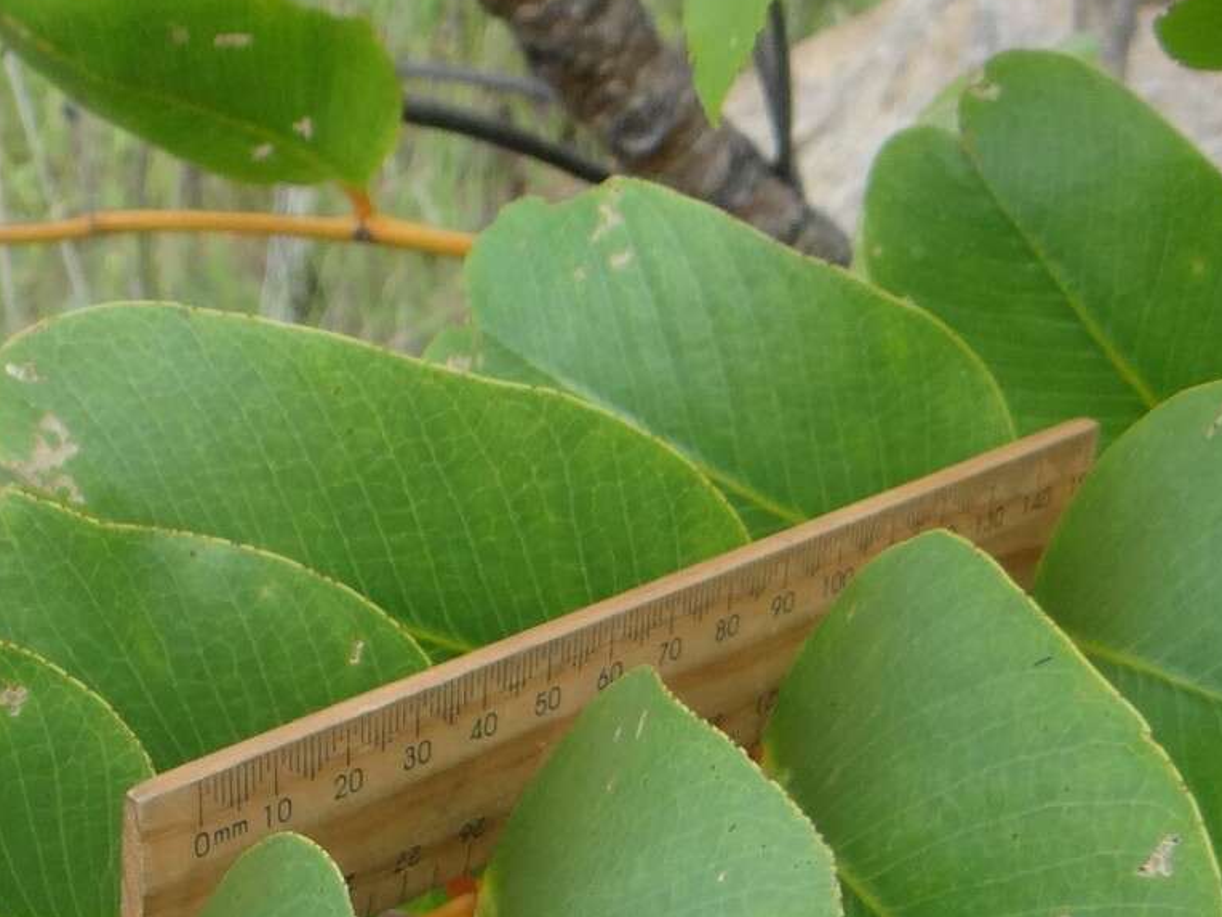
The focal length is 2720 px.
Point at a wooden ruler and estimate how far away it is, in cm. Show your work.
Pixel: (527, 695)
Edge pixels: (120, 898), (1091, 453)
Size in pixels = sqrt((1091 - 120)^2 + (898 - 453)^2) = 1068 px
Physical size: about 15.1 cm
Depth = focal length * physical size / size in pixels = 2720 * 15.1 / 1068 = 38.5 cm
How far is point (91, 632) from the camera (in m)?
0.369
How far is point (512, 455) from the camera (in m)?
0.384
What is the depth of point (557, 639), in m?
0.386
